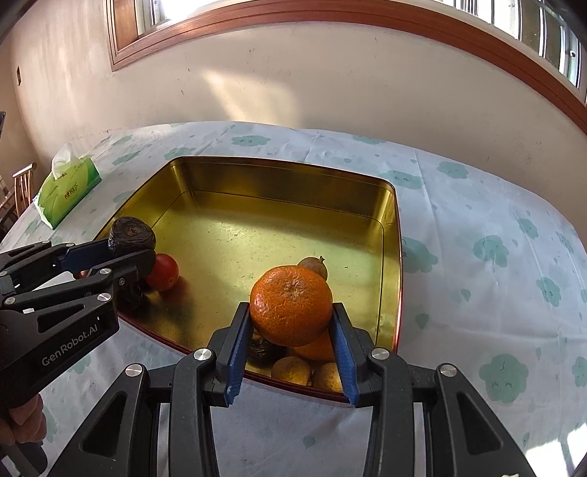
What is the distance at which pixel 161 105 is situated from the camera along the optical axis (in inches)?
22.49

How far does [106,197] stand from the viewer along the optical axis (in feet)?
0.923

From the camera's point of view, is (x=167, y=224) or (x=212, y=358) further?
(x=167, y=224)

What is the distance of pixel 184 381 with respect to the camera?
0.057 m

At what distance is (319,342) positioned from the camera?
4.52 inches

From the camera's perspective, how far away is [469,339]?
0.450 feet

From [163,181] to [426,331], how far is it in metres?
0.287

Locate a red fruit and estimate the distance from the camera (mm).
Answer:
(163, 272), 162 mm

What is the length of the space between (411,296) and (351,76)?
442 mm

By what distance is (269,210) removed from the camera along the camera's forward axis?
0.240 m

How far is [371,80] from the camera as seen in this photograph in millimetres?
385

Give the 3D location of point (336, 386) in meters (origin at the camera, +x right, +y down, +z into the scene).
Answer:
(0.023, 0.078, 0.107)

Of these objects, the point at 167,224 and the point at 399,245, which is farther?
the point at 167,224

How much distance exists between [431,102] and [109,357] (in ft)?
2.028

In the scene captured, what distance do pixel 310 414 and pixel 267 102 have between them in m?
0.581

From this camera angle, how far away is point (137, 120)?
634 mm

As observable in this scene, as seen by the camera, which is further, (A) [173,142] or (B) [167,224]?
(A) [173,142]

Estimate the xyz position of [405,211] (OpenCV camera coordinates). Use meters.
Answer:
(0.123, -0.031, 0.241)
